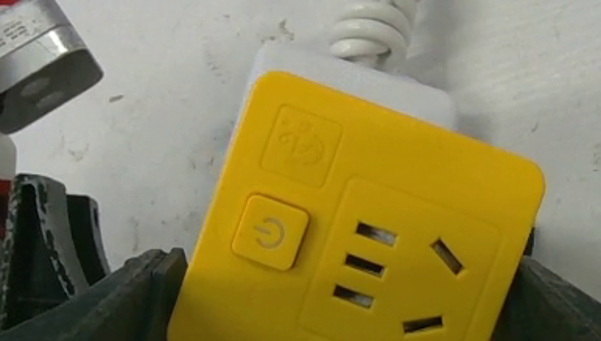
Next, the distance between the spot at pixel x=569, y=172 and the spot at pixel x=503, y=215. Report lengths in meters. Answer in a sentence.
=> The 3D distance between the spot at pixel x=569, y=172 and the spot at pixel x=503, y=215 comes to 0.13 meters.
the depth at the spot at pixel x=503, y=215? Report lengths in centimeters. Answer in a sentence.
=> The depth of the spot at pixel x=503, y=215 is 12 centimeters.
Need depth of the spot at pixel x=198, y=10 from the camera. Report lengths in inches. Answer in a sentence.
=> Seen from the camera, the spot at pixel x=198, y=10 lies at a depth of 16 inches.
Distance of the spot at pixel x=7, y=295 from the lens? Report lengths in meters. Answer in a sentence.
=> From where the picture was taken, the spot at pixel x=7, y=295 is about 0.21 meters away.
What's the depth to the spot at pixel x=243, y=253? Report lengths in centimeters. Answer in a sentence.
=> The depth of the spot at pixel x=243, y=253 is 12 centimeters.
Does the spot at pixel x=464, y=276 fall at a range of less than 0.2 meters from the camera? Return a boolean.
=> True
